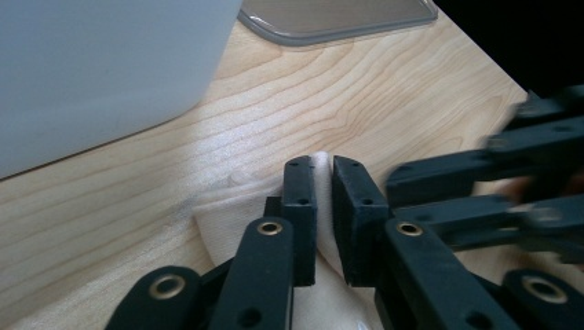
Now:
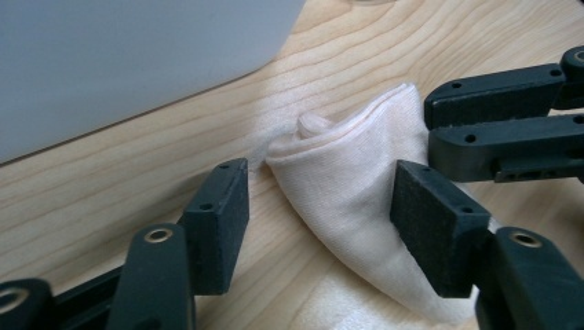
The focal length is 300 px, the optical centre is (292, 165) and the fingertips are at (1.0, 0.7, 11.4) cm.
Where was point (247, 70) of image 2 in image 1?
[166, 117]
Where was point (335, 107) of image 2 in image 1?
[260, 153]
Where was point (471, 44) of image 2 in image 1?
[395, 88]
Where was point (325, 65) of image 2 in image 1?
[253, 109]
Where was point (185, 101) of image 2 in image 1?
[94, 150]
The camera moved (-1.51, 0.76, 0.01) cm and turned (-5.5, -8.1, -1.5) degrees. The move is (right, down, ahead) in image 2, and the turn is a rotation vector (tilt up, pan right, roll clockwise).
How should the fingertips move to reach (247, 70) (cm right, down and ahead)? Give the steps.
In image 1: (166, 117)
Lens distortion: small
With the camera's turn undone = (166, 117) rotated by (5.5, 8.1, 1.5) degrees = (213, 87)
Parallax in x = 213 - 247 = -34 px
Pixels from centre = 213 - 292 = -79 px
Depth = (focal length · move right - pixels from centre · move ahead) / parallax = (300 · (-1.51) - (-79) · 0.01) / (-34) = (-453 - (-0.79)) / (-34) = -452.21 / (-34) = 13.3 cm
Right of the camera = (x - centre x) · depth / focal length = (247 - 292) · 13.3 / 300 = -2.0 cm
Down from the camera = (y - centre y) · depth / focal length = (70 - 165) · 13.3 / 300 = -4.2 cm
From the fingertips = (right, down, depth) - fingertips = (-2.0, -4.2, 13.3) - (1.0, 0.7, 11.4) = (-3.0, -4.9, 1.9) cm
Would closing now pinch that exact spot? no
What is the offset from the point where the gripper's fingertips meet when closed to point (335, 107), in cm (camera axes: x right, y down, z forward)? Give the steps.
In image 1: (260, 153)
Lens distortion: small
With the camera's turn undone = (260, 153) rotated by (5.5, 8.1, 1.5) degrees = (303, 124)
Parallax in x = 303 - 335 = -32 px
Pixels from centre = 303 - 292 = 11 px
Depth = (focal length · move right - pixels from centre · move ahead) / parallax = (300 · (-1.51) - 11 · 0.01) / (-32) = (-453 - 0.11) / (-32) = -453.11 / (-32) = 14.2 cm
Right of the camera = (x - centre x) · depth / focal length = (335 - 292) · 14.2 / 300 = 2.0 cm
Down from the camera = (y - centre y) · depth / focal length = (107 - 165) · 14.2 / 300 = -2.7 cm
From the fingertips = (right, down, depth) - fingertips = (2.0, -2.7, 14.2) - (1.0, 0.7, 11.4) = (1.0, -3.4, 2.8) cm
Would closing now pinch that exact spot? no
